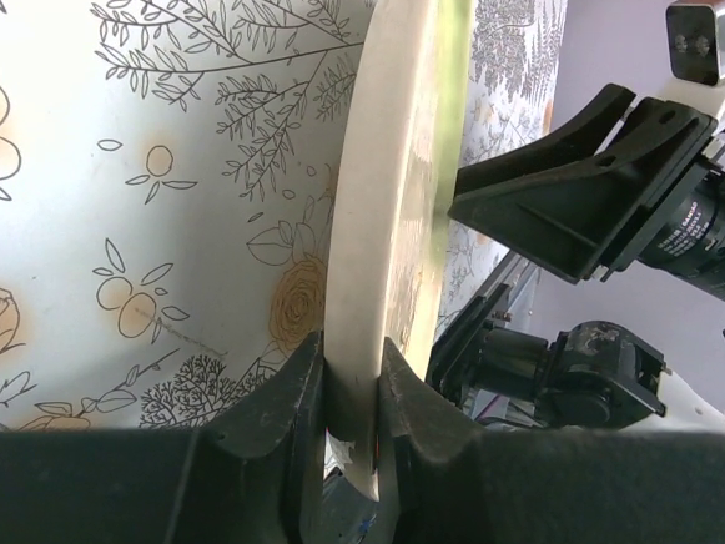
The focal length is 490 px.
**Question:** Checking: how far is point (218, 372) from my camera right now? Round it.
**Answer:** Close to 17 centimetres.

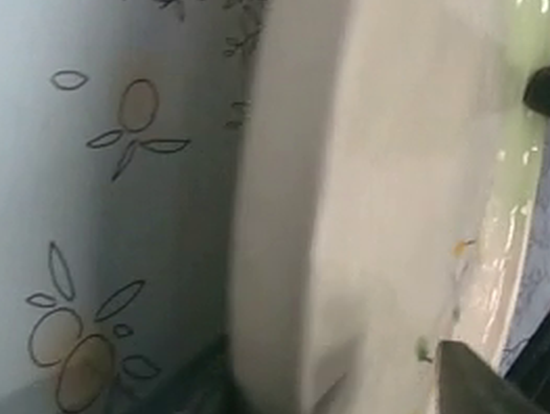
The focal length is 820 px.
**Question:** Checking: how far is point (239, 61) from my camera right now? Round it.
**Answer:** Close to 15 centimetres.

